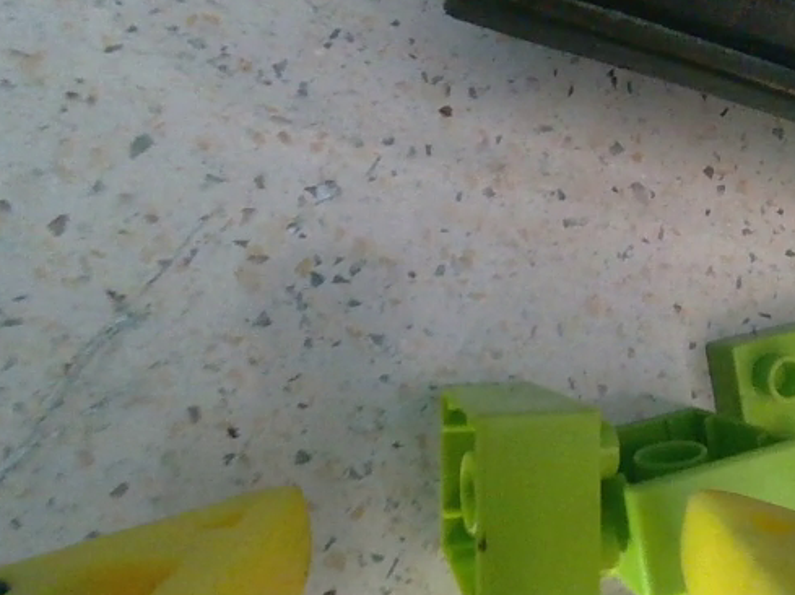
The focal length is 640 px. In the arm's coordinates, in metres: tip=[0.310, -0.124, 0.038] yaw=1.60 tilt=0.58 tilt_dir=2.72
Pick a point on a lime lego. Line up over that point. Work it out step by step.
Lime lego: at (519, 519)
Where the gripper would land: (494, 522)
Offset right in the image: about 0.003 m
Offset up in the image: about 0.001 m
Image right, in the arm's axes = (cos(yaw), sin(yaw)) = (cos(1.60), sin(1.60)) = (-0.029, 1.000)
Image up, in the arm's axes = (-sin(yaw), cos(yaw)) = (-1.000, -0.029)
Move = offset right * image right + offset up * image up = 0.003 * (-0.029, 1.000) + 0.001 * (-1.000, -0.029) = (-0.001, 0.003) m
Target = tip + move = (0.310, -0.124) + (-0.001, 0.003) = (0.309, -0.121) m
Length of the move = sqrt((-0.001)^2 + 0.003^2) = 0.003 m
Lined up to begin with (within 0.02 m)? 0.003 < 0.02, so yes
